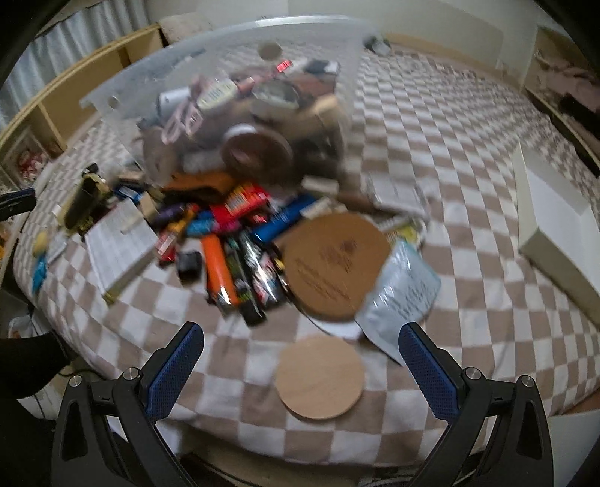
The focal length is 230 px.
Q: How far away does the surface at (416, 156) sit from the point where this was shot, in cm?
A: 30.2
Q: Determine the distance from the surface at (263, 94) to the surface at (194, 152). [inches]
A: 5.8
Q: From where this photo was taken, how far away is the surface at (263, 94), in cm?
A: 18.0
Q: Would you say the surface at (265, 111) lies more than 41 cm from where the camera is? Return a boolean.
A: false
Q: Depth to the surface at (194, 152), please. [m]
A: 0.272
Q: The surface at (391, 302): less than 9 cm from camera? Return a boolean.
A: false
